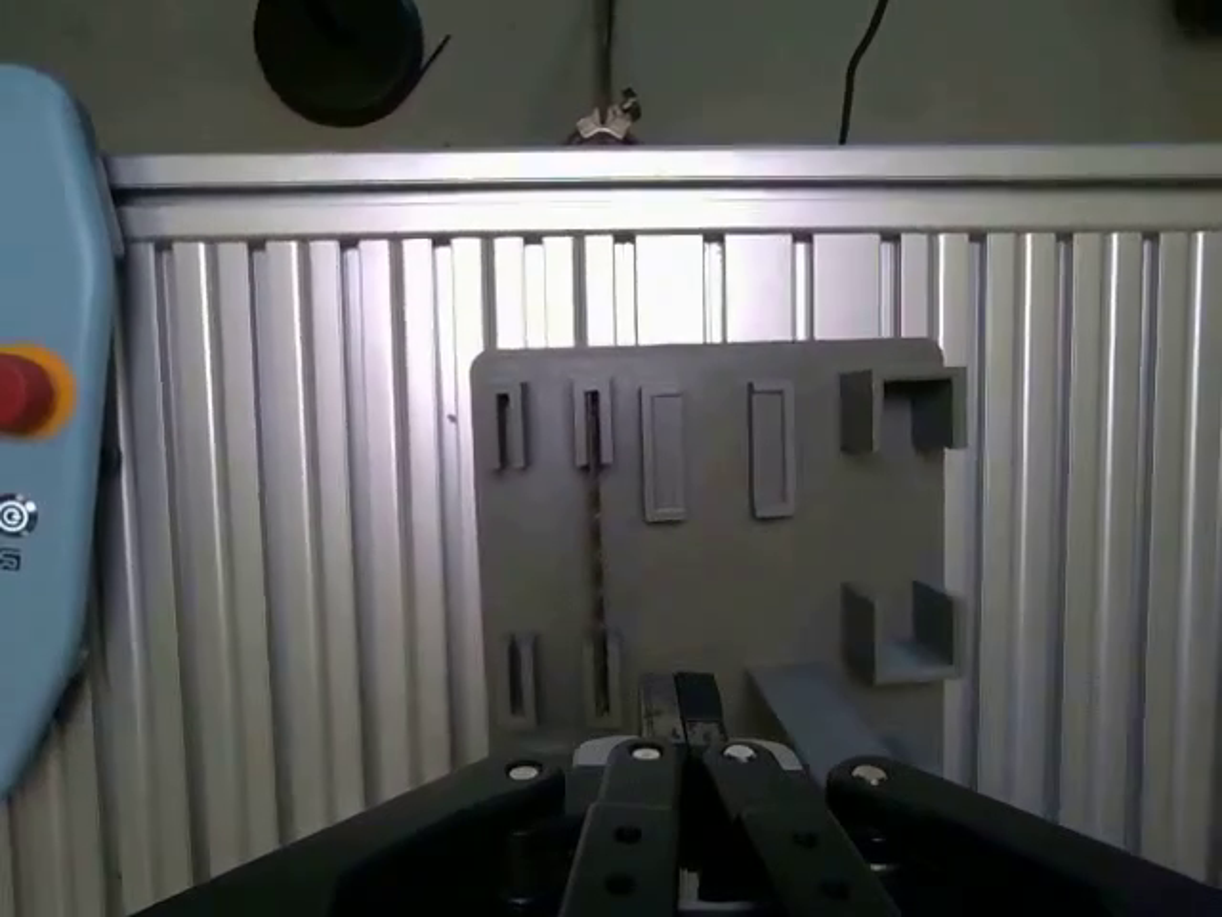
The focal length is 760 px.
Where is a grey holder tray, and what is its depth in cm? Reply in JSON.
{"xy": [766, 478], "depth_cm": 32.4}
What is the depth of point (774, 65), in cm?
112.1
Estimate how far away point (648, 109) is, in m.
1.12
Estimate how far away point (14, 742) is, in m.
0.30
